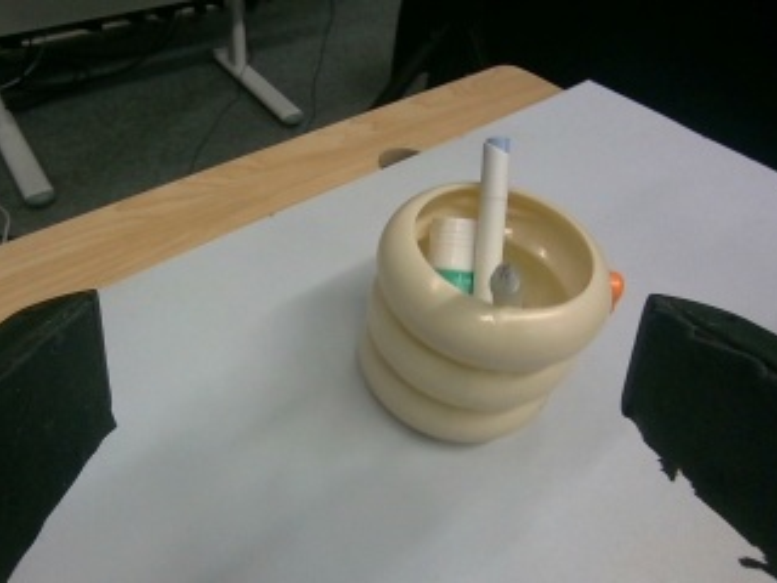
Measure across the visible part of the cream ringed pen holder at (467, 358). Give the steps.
Real span ≈ 12.5 cm
Edges: (393, 411), (546, 205)
Apparent span = √((546 − 393)² + (411 − 205)²) = 257 px
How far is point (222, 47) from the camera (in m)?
1.920
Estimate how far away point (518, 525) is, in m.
0.245
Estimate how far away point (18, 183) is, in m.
1.305
